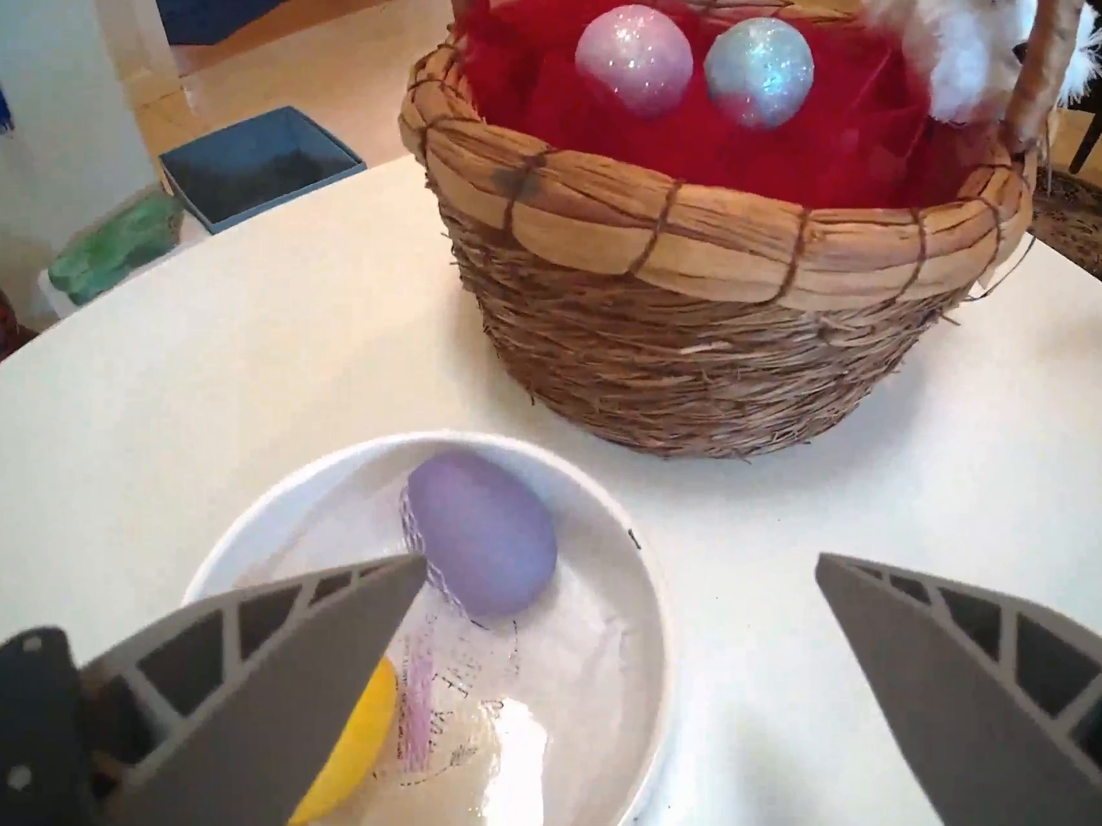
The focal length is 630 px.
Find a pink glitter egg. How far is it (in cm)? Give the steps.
Pixel: (632, 62)
Edges: (592, 21), (685, 90)
Size in pixels = √((685 - 592)² + (90 - 21)²) = 116 px
Actual size ≈ 3.9 cm
Distance = focal length · actual size / size in pixels = 630 · 3.9 / 116 = 21.2 cm
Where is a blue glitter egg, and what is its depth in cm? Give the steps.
Pixel: (759, 73)
Edges: (723, 33), (799, 109)
Size in pixels = √((799 - 723)² + (109 - 33)²) = 107 px
Actual size ≈ 3.9 cm
Distance = focal length · actual size / size in pixels = 630 · 3.9 / 107 = 23.0 cm
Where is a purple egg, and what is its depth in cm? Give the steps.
Pixel: (483, 541)
Edges: (415, 467), (543, 595)
Size in pixels = √((543 - 415)² + (595 - 467)²) = 181 px
Actual size ≈ 5.5 cm
Distance = focal length · actual size / size in pixels = 630 · 5.5 / 181 = 19.1 cm
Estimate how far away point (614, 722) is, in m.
0.17
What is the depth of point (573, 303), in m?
0.20
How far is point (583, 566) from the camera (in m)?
0.20
